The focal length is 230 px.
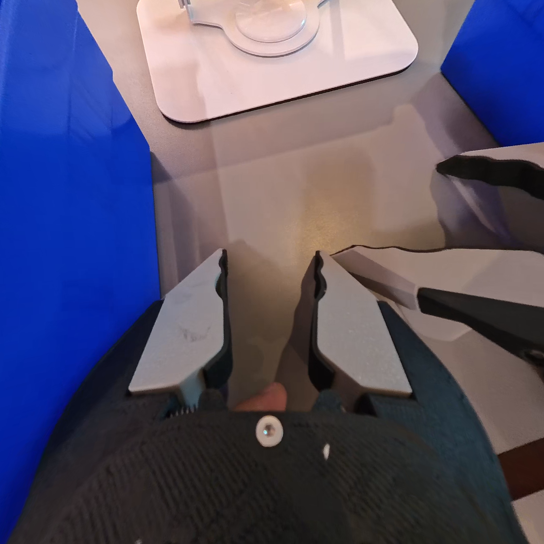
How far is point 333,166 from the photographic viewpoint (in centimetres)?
17.2

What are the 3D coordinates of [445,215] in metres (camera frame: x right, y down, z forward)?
(0.122, -0.040, 0.160)

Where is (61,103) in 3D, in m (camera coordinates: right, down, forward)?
(-0.075, -0.060, 0.082)

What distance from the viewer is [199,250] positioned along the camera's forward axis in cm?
15.8

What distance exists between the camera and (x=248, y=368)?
13.9 cm

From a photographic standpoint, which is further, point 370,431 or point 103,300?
point 103,300

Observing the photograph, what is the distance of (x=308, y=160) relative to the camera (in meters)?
0.17

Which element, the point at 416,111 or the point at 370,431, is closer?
the point at 370,431

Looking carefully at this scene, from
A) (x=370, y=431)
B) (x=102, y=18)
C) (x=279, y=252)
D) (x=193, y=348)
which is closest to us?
(x=370, y=431)

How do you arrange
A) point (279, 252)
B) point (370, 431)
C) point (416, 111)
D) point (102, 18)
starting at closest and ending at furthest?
point (370, 431) < point (279, 252) < point (416, 111) < point (102, 18)

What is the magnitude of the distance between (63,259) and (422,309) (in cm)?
13.2

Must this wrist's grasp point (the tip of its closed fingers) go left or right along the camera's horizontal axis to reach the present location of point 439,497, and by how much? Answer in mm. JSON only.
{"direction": "right", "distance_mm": 30}

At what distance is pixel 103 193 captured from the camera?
98 millimetres

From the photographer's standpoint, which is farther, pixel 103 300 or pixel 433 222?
pixel 433 222

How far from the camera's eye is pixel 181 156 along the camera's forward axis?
0.18m

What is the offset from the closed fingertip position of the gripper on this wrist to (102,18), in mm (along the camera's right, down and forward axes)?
(-160, -225, 63)

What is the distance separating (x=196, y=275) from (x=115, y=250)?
3.6 cm

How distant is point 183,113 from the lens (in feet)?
0.60

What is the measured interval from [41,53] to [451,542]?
162mm

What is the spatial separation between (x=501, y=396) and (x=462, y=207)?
0.397 ft

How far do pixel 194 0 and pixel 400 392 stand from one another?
13.20 inches

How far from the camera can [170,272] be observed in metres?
0.15

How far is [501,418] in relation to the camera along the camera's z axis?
12.9 cm

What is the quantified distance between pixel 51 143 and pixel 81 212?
22 millimetres

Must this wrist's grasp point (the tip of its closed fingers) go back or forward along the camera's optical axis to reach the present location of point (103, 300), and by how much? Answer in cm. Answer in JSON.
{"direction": "back", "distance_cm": 6.6}

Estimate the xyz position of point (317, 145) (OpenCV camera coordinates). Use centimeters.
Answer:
(3.5, -9.8, 17.7)

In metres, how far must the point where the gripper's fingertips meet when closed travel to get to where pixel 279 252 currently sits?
0.007
